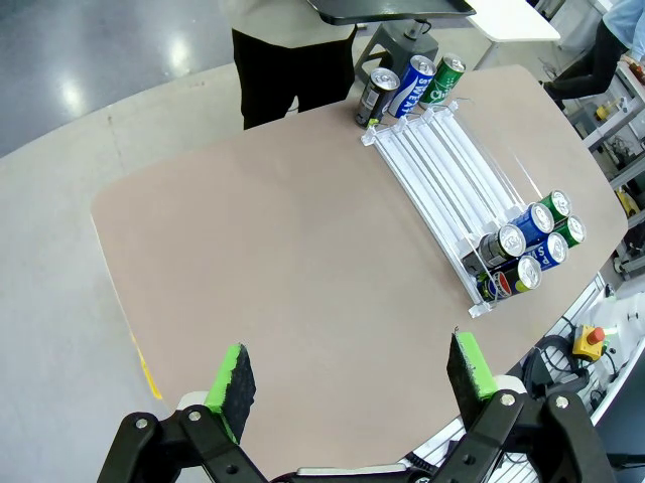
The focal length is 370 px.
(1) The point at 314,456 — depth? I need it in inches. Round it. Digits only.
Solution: 18
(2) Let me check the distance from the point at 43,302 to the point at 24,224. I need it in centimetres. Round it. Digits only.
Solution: 38
